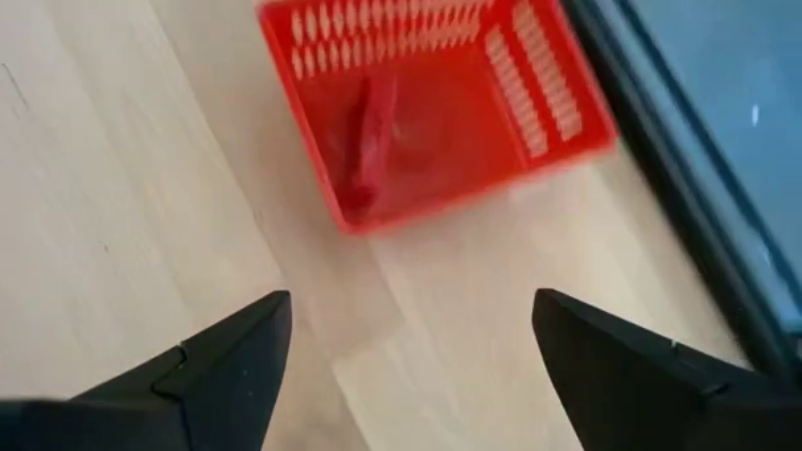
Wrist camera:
Is the red basket near [434, 107] less than 84 millimeters from the gripper's fingertips? (Y/N)
N
